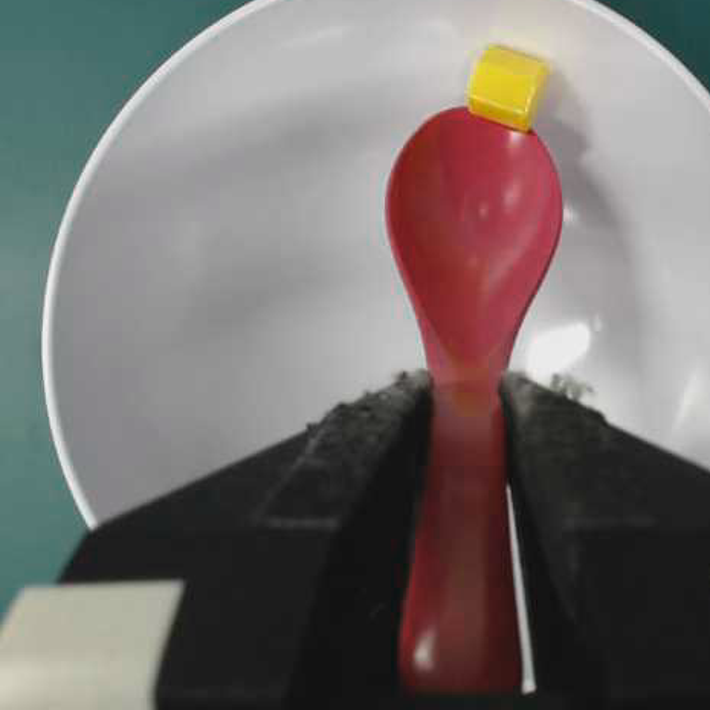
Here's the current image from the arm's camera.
Estimate the distance from the camera to the spoon. Measure in cm. Format: JSON
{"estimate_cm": 18.4}
For my lab report, what is the width of the yellow hexagonal prism block, in cm? Format: JSON
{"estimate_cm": 1.4}
